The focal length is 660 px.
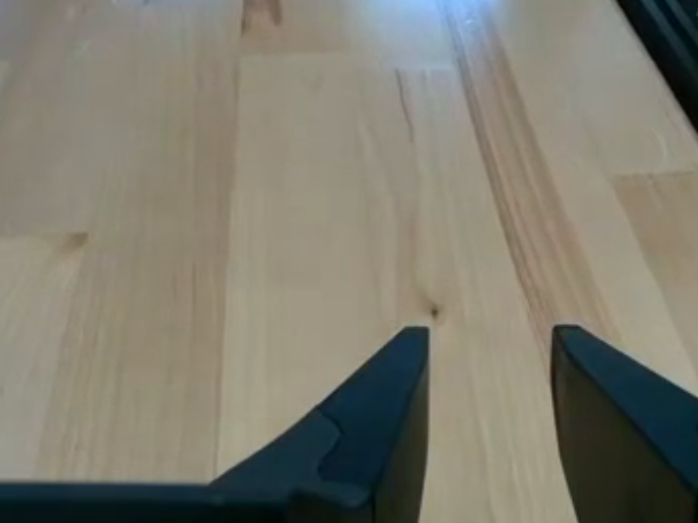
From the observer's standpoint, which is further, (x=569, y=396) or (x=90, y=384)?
(x=90, y=384)

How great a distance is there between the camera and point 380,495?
61 mm

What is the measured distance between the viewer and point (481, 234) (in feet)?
0.737

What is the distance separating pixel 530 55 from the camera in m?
0.288

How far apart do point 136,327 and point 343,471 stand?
0.158 meters

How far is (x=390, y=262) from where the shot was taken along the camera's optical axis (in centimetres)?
21.9

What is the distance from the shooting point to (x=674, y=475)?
0.196ft

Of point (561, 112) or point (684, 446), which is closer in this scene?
point (684, 446)

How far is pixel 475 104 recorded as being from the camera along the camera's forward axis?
0.268m

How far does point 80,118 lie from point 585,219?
197 mm

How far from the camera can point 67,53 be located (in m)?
0.293

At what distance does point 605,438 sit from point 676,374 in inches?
5.18

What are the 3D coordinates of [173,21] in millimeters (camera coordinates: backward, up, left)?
(-307, 110, 79)

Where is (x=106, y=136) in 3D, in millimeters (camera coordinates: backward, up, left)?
(-260, 48, 91)

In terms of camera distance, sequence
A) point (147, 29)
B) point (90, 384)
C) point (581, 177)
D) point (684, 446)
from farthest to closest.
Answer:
1. point (147, 29)
2. point (581, 177)
3. point (90, 384)
4. point (684, 446)

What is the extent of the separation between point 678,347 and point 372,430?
6.31 inches

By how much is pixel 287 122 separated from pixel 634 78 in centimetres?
15.4

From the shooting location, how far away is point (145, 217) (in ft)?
0.767

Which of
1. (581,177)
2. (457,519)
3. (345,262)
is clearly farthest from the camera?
(581,177)

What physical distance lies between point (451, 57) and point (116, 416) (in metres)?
0.199

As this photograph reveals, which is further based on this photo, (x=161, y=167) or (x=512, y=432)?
(x=161, y=167)

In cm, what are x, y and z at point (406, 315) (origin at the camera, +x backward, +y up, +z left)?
(-20.6, -1.7, -1.9)

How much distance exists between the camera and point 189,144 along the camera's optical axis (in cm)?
25.6
